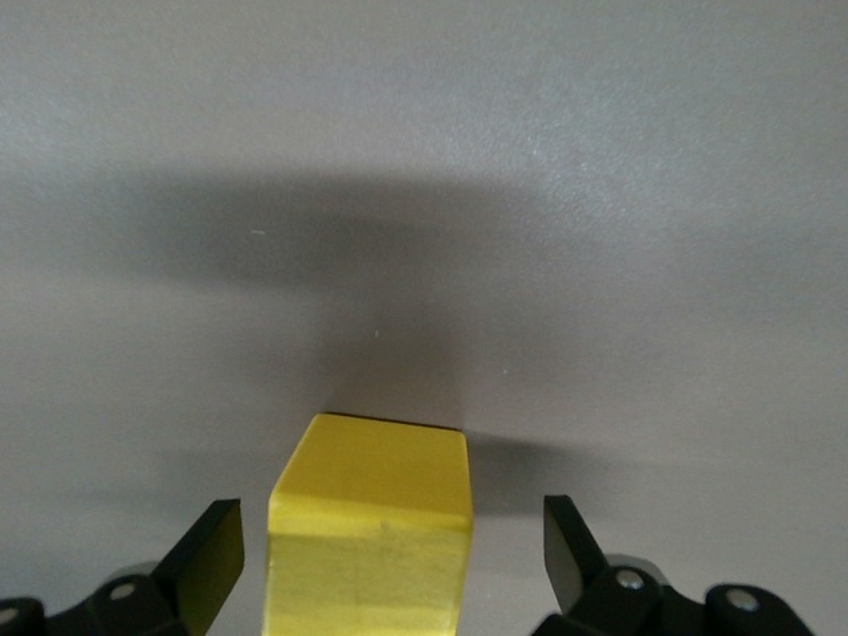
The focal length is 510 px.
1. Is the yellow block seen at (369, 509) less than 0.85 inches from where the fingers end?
no
